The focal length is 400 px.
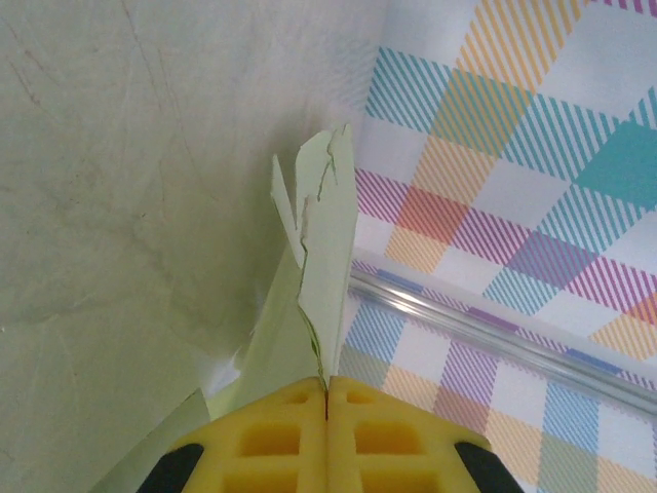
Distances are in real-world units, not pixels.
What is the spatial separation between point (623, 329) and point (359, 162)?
0.482m

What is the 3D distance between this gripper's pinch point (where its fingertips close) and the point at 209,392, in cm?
26.6

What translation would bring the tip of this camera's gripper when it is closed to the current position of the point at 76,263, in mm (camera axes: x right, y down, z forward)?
(-81, -30, 38)

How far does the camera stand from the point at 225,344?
1.041 ft

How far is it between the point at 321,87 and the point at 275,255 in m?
0.144

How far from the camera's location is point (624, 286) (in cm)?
54.9

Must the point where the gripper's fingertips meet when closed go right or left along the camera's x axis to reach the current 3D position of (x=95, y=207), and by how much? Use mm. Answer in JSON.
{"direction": "left", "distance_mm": 74}

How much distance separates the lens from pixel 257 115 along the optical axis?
21.3 cm

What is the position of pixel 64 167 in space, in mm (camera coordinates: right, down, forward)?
(-72, -22, 112)

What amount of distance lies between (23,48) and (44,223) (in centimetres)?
4.6

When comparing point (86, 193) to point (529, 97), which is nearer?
point (86, 193)

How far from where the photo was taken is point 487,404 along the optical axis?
0.675 m

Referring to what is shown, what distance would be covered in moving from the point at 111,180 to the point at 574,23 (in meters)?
0.407

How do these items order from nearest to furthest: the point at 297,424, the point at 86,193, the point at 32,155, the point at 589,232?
1. the point at 297,424
2. the point at 32,155
3. the point at 86,193
4. the point at 589,232

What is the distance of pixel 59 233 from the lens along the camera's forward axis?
11.9 centimetres

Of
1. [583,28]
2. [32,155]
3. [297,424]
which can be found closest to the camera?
[297,424]

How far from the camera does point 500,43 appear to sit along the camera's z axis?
38.8 centimetres

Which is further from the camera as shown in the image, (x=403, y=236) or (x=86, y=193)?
(x=403, y=236)

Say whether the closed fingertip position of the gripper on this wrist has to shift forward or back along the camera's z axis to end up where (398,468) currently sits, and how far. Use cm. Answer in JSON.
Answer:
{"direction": "back", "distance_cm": 3.5}

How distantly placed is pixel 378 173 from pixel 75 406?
476mm

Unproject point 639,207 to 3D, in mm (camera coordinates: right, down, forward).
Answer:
(362, -46, 456)

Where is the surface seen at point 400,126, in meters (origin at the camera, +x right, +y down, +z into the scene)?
(0.097, -0.150, 0.498)

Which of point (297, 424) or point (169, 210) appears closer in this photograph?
point (297, 424)

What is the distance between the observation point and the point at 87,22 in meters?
0.101

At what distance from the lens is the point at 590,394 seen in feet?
2.287

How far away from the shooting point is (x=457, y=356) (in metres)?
0.720

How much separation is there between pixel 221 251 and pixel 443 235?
1.468 feet
